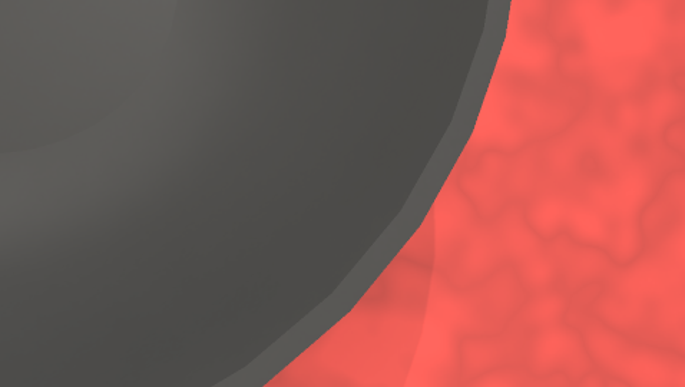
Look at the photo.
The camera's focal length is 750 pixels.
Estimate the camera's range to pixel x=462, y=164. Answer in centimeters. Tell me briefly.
Pixel x=462, y=164 sits 14.2 cm from the camera.
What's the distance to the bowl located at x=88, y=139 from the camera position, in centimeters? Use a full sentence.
The bowl located at x=88, y=139 is at a depth of 12.7 cm.
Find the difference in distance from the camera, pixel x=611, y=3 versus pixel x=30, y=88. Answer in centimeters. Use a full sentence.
Measured from the camera, pixel x=611, y=3 sits behind pixel x=30, y=88 by 2.4 cm.
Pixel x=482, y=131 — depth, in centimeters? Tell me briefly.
Measured from the camera, pixel x=482, y=131 is 14.3 cm away.
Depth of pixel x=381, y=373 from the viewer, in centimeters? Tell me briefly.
The scene depth at pixel x=381, y=373 is 13.6 cm.
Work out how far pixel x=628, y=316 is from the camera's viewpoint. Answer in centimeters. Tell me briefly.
The distance between the lens and pixel x=628, y=316 is 14.4 cm.
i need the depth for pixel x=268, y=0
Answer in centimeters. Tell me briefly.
Pixel x=268, y=0 appears at a camera distance of 13.0 cm.
